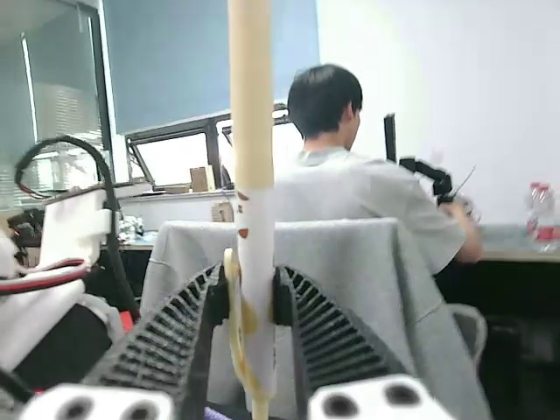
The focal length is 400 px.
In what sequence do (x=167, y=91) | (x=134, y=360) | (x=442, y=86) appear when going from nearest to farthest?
1. (x=134, y=360)
2. (x=442, y=86)
3. (x=167, y=91)

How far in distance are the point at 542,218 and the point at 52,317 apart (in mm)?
1711

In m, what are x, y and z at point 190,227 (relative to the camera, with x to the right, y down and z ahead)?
(-0.146, 0.038, 0.687)

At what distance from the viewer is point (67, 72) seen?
317.2 cm

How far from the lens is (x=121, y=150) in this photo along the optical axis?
316.4cm

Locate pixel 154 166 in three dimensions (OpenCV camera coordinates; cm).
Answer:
(-91.7, -30.1, 302.5)

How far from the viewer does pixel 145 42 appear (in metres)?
2.916

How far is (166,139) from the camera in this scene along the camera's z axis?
2927 mm

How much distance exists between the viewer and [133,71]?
9.906 ft

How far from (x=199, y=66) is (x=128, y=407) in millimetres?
2817

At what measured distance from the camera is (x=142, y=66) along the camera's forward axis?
296.7 cm

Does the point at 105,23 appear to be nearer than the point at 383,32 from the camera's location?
No

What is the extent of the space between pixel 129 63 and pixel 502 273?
9.319 feet

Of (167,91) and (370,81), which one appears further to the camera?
(167,91)

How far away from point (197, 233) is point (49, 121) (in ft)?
9.809

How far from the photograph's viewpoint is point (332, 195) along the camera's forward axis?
724 mm

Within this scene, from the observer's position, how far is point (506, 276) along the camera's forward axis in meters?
1.474

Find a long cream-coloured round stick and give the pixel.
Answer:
(250, 157)
